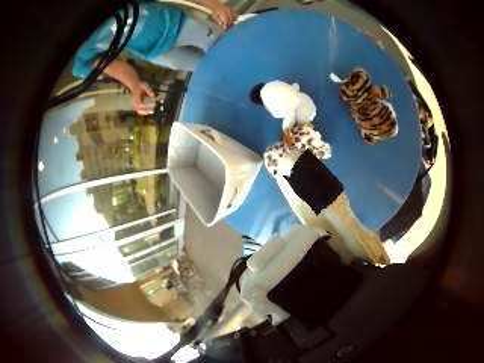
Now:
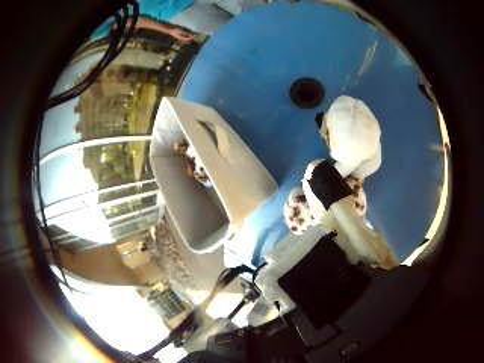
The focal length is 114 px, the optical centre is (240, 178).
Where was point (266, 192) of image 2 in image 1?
[252, 159]
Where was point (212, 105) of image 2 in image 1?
[207, 124]
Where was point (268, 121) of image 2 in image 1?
[244, 120]
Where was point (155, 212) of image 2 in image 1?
[174, 244]
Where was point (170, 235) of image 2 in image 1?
[193, 265]
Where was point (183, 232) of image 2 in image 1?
[201, 214]
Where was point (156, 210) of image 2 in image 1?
[176, 243]
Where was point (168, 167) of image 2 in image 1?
[183, 174]
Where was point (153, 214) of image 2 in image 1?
[173, 246]
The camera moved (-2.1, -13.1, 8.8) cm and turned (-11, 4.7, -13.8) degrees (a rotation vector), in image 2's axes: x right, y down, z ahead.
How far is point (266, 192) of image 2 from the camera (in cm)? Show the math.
In image 1: (252, 159)
Lens distortion: small
Without the rotation = (252, 159) rotated by (11, -4.7, 13.8) degrees = (250, 138)
Parallax in y = 138 − 192 = -54 px
Pixels from centre = 138 − 178 = -40 px
Depth = (focal length × move down − pixels from centre × move ahead) / parallax = (114 × (-13.1) − (-40) × 8.8) / (-54) = (-1493.4 − (-352)) / (-54) = -1141.4 / (-54) = 21.1 cm
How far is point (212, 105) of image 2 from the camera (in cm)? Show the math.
In image 1: (207, 124)
Lens distortion: too large to triangulate
Estimated depth ≈ 32.9 cm
